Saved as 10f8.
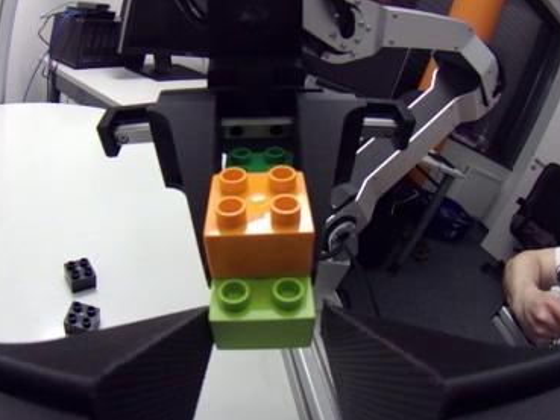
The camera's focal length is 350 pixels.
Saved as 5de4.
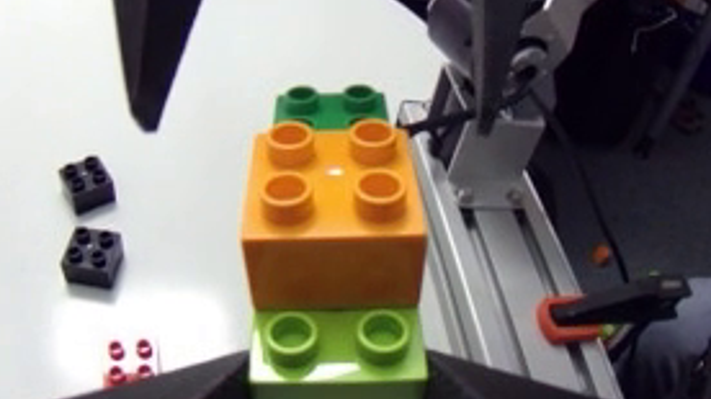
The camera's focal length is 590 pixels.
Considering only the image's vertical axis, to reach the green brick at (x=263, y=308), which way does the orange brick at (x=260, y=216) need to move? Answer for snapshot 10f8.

down

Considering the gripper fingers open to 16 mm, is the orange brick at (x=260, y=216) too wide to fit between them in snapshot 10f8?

Yes

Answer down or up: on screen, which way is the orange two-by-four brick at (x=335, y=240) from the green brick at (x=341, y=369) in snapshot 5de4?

up

